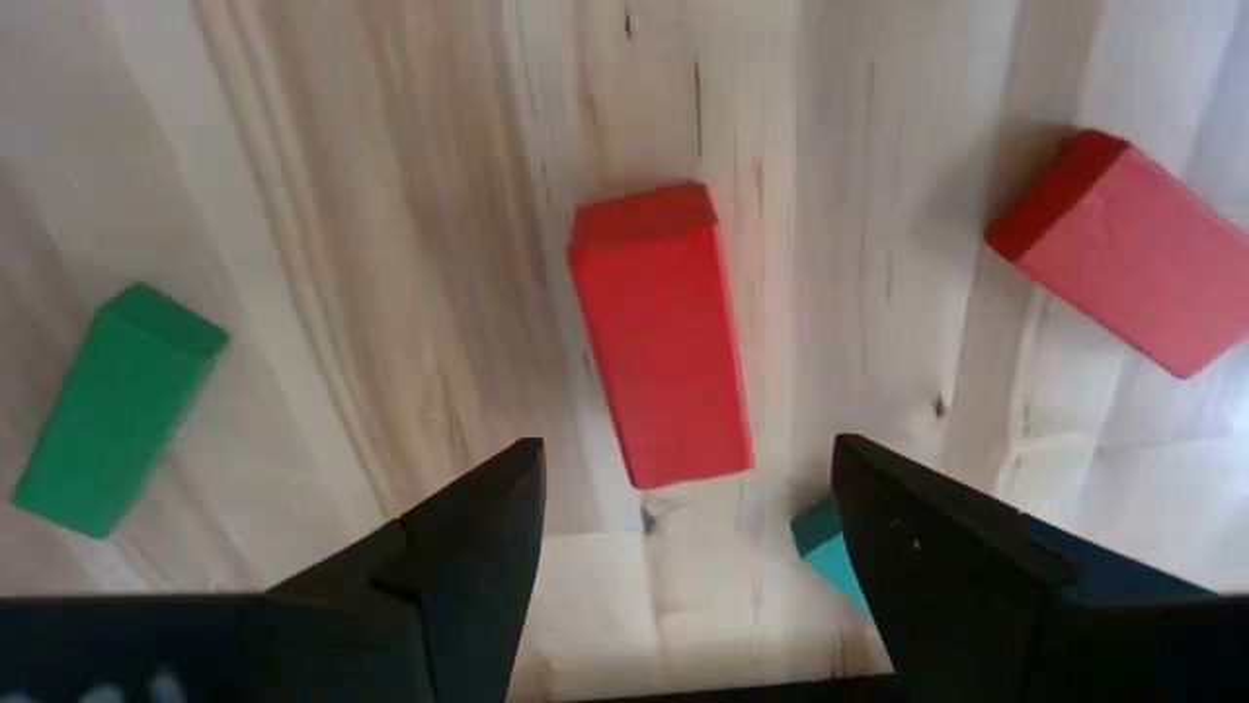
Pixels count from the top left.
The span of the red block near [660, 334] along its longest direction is 2.6 inches.
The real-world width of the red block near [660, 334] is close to 1.1 inches.
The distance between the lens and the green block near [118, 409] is 6.3 inches.
